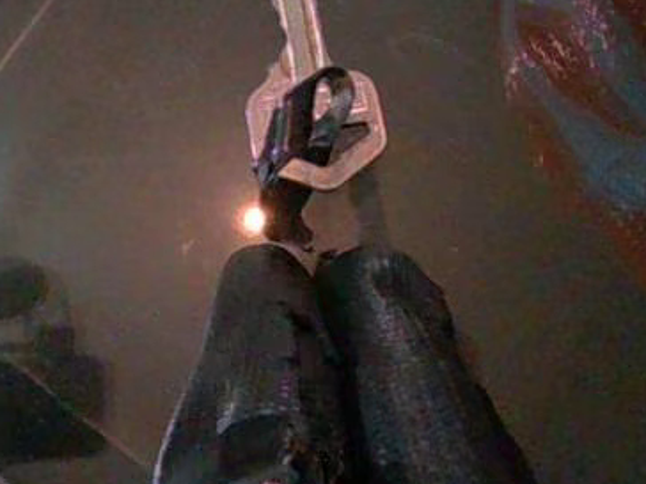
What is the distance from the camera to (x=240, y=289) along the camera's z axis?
79 millimetres

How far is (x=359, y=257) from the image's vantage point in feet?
0.284

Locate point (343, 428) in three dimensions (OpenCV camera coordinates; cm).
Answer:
(0.2, 1.7, 6.6)

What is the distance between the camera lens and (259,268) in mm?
82

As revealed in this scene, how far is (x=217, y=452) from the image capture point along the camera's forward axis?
6.1 cm

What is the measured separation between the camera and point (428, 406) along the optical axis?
67 millimetres

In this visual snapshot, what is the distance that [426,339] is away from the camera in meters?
0.075

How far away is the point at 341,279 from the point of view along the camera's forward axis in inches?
3.36

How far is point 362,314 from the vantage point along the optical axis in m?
0.079

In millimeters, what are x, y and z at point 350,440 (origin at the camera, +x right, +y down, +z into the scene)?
(2, 18, 66)
